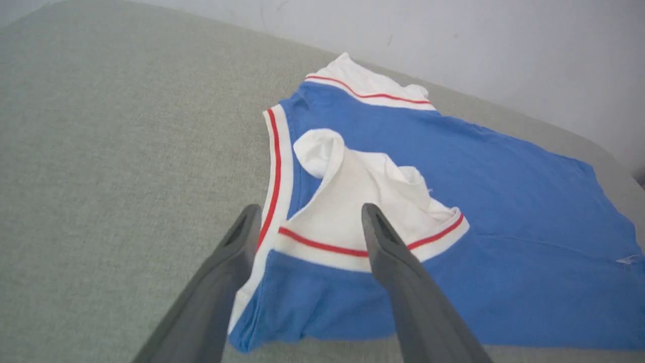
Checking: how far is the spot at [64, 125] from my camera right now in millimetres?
193
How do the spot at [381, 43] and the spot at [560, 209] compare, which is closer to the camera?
spot at [560, 209]
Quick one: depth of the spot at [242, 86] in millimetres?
276
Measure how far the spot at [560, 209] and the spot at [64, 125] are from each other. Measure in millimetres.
507
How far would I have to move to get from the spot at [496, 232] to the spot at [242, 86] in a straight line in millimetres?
302
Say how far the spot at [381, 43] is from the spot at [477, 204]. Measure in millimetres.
421
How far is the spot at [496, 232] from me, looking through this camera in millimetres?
236
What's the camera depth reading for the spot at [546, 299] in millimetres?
214
